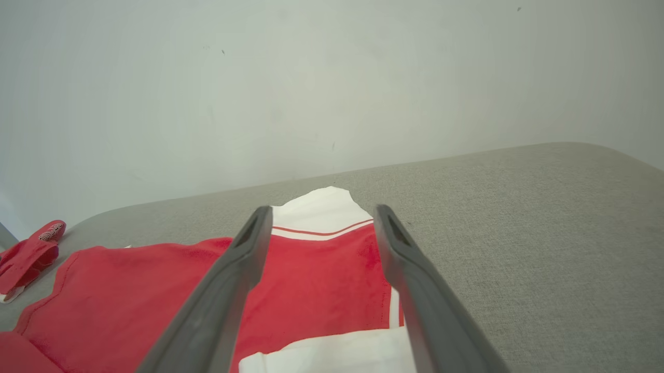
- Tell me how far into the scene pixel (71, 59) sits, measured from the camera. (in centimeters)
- about 54.1 cm
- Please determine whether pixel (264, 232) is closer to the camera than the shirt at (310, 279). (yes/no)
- yes
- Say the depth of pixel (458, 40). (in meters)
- about 0.448 m
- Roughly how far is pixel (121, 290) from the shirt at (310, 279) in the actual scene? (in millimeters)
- about 209 mm
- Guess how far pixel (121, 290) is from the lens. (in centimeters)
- about 26.0 cm
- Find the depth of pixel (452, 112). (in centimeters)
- about 50.9 cm
